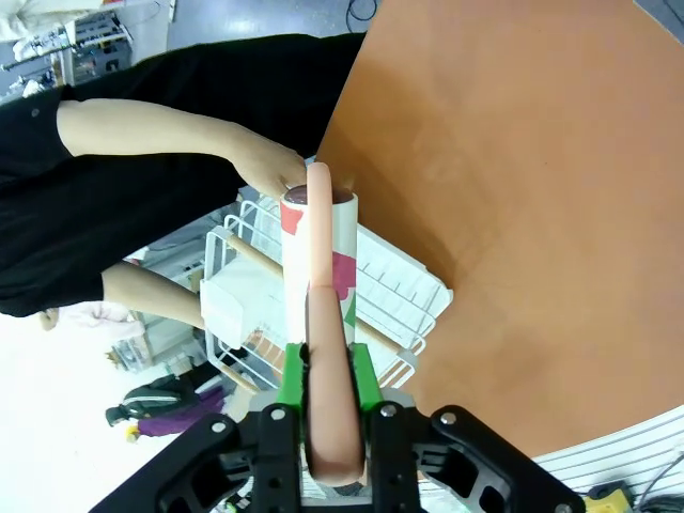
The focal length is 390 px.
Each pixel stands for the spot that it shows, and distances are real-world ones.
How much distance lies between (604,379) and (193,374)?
13.249ft

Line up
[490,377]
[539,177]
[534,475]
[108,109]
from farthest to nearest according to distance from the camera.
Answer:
[490,377], [108,109], [539,177], [534,475]

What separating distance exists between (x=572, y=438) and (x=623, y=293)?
0.234 m

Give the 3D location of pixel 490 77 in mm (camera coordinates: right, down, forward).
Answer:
(152, -194, 350)

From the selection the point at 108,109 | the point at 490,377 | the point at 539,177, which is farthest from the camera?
the point at 490,377

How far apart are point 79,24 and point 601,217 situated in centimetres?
237.8

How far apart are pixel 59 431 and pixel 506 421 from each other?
4983 millimetres

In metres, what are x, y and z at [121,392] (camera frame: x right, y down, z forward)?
(-2.784, 1.602, 4.144)

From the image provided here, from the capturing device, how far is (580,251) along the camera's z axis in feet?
1.145

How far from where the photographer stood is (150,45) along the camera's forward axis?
1.514 meters

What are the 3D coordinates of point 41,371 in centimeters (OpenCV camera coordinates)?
(-378.8, 133.4, 368.1)

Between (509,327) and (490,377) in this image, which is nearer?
(509,327)

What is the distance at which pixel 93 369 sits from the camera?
411.4 centimetres

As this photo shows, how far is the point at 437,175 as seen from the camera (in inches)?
17.94

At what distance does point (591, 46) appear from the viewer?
256 mm

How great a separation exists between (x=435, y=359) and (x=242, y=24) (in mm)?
1486

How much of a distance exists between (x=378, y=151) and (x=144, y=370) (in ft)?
16.434

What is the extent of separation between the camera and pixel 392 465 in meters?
0.090

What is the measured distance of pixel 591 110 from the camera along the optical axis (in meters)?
0.285

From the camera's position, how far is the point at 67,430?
3.504m

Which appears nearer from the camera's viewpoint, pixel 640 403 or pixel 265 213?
pixel 640 403

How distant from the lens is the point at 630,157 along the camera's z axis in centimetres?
27.4
